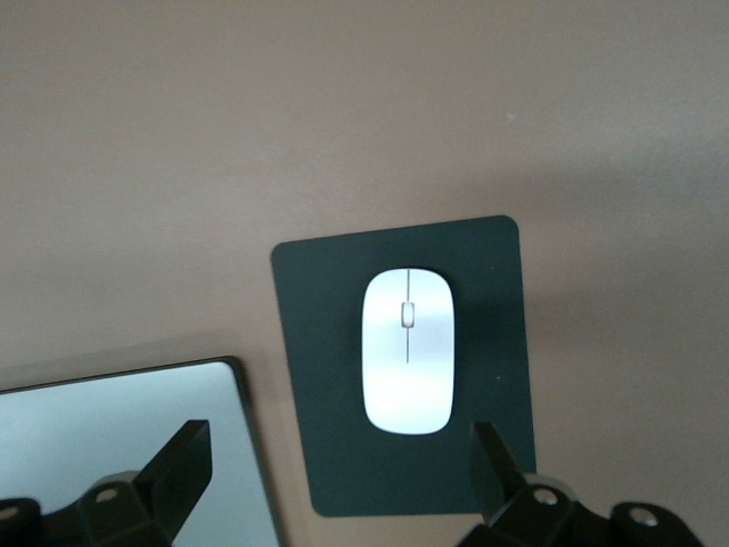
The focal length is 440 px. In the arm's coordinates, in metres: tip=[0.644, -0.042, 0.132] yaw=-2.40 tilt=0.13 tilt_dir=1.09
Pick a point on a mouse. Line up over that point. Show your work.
Mouse: pixel (408, 324)
Where the gripper would land: (376, 348)
Offset right in the picture ≈ 0.021 m
Offset up in the picture ≈ 0.016 m
Picture right, in the arm's axes = (cos(yaw), sin(yaw)) = (cos(-2.40), sin(-2.40)) = (-0.737, -0.675)
Picture up, in the arm's axes = (-sin(yaw), cos(yaw)) = (0.675, -0.737)
Move = offset right · picture right + offset up · picture up = 0.021 · (-0.737, -0.675) + 0.016 · (0.675, -0.737) = (-0.005, -0.026) m
New position = tip + move = (0.644, -0.042) + (-0.005, -0.026) = (0.639, -0.068) m
Distance to move = √((-0.005)² + (-0.026)²) = 0.026 m
Lined up already (within 0.02 m)? 0.026 ≥ 0.02, so no
